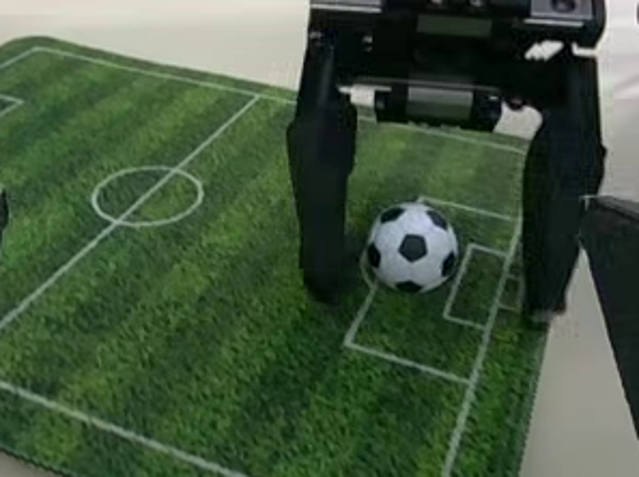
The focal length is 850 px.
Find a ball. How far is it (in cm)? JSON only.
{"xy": [414, 246], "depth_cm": 21.6}
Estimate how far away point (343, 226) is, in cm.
21.3
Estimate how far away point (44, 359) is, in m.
0.188
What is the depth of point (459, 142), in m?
0.296
